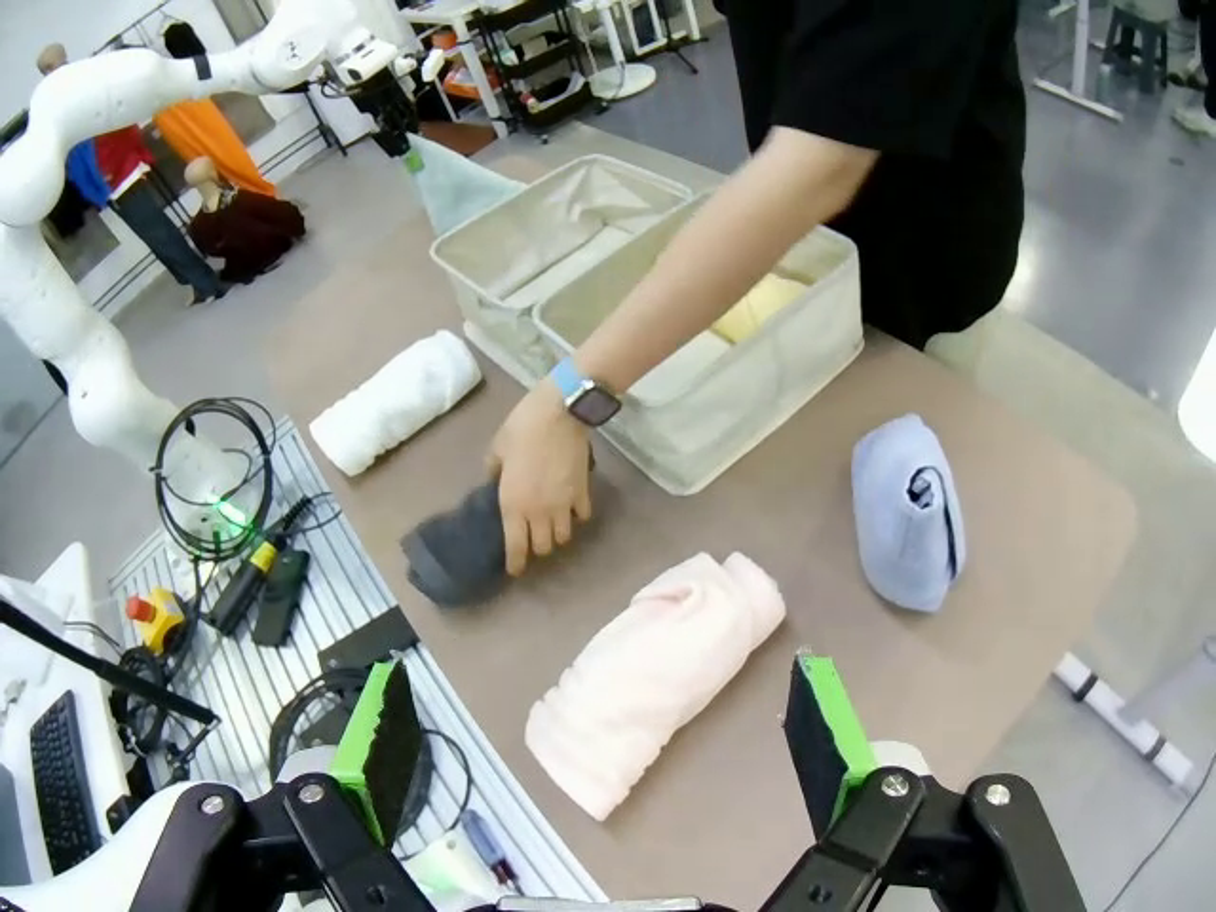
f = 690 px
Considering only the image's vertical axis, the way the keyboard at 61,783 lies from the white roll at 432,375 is down.
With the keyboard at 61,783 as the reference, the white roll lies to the right in the picture.
